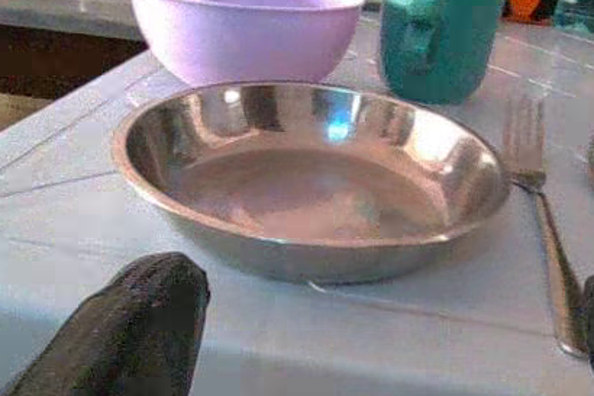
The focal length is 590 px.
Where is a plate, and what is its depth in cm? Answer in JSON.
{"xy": [307, 176], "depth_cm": 26.9}
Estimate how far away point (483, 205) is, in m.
0.22
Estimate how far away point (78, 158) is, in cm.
25.9
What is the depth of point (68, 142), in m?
0.27
